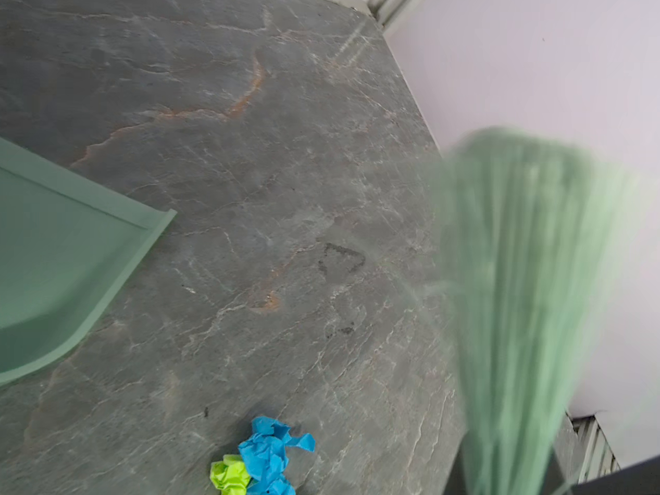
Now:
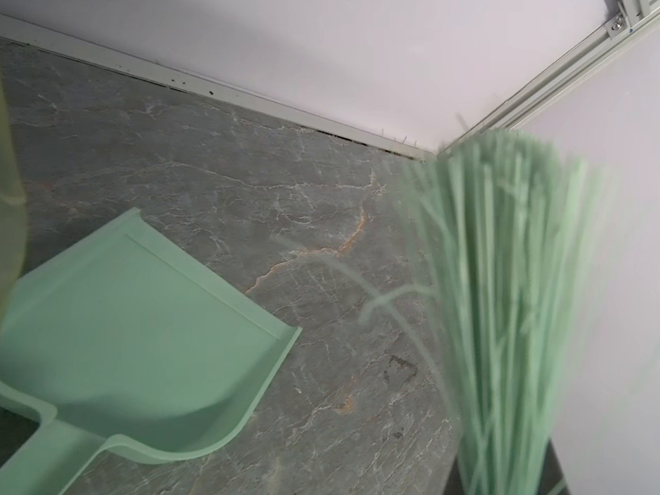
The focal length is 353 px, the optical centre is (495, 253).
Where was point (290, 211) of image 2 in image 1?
[130, 55]
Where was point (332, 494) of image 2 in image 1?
[263, 401]
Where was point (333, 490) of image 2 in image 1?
[264, 397]
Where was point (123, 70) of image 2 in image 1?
out of view
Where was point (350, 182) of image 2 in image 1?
[231, 22]
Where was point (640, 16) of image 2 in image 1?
out of view
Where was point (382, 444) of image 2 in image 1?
[326, 341]
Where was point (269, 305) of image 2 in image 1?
[118, 184]
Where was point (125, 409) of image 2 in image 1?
out of view
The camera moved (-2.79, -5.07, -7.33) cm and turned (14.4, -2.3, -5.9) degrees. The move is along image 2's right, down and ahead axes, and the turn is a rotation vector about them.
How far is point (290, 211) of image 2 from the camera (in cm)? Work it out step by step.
Match in image 1: (130, 55)
Lens distortion: small, but non-square pixels can throw off triangulation
Estimated depth: about 36.7 cm
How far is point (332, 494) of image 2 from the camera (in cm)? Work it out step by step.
Match in image 1: (263, 401)
Lens distortion: small, but non-square pixels can throw off triangulation
Estimated depth: about 29.7 cm
